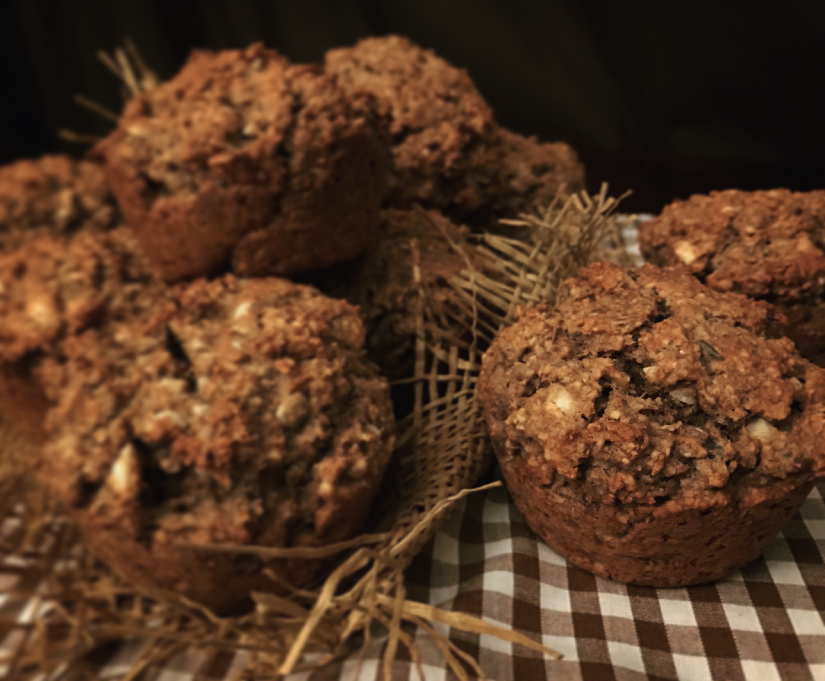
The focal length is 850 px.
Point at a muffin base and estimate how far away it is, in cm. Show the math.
Location: (655, 531)
Endpoints: (529, 524), (774, 536)
Span in pixels = sqrt((774 - 529)**2 + (536 - 524)**2) = 245 px
True span ~ 5.4 cm
Depth = focal length * true span / span in pixels = 850 * 5.4 / 245 = 18.7 cm
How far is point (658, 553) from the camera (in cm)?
18.8
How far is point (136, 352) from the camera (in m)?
0.18
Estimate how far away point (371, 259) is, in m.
0.24
